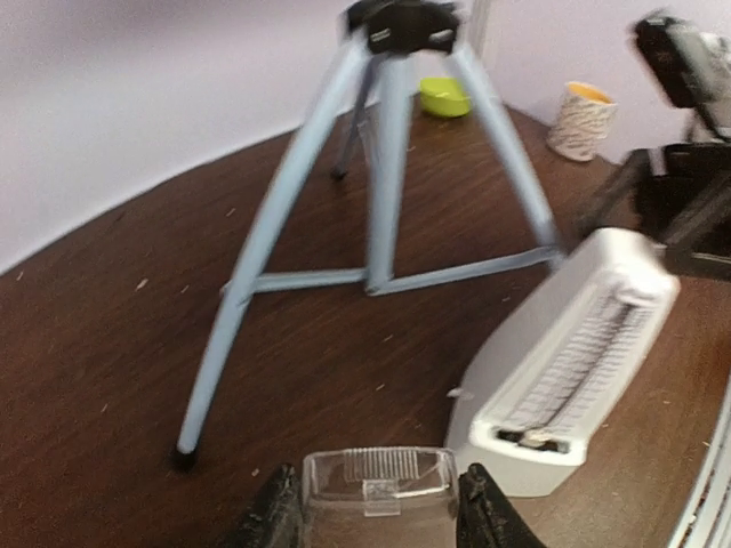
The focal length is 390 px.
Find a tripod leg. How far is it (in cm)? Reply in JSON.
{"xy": [394, 109], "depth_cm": 20.1}
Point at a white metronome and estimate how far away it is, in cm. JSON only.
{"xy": [552, 371], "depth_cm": 18.2}
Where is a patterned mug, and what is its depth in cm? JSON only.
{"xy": [587, 111], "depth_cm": 50.6}
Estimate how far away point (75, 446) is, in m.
0.24
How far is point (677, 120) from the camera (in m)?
0.51
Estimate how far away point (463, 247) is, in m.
0.42
